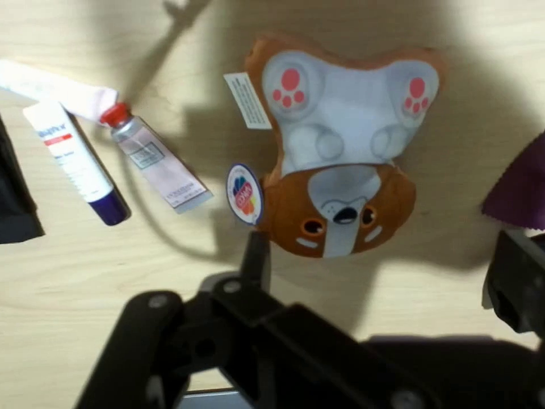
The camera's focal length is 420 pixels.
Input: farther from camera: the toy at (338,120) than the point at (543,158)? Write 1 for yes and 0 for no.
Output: 0
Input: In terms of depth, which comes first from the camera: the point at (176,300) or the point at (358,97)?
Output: the point at (176,300)
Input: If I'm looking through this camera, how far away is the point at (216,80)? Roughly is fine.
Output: 25 cm
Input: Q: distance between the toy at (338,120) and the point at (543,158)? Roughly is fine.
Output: 17 cm
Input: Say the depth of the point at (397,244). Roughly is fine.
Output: 31 cm
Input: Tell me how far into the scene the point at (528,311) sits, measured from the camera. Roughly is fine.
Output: 13 cm
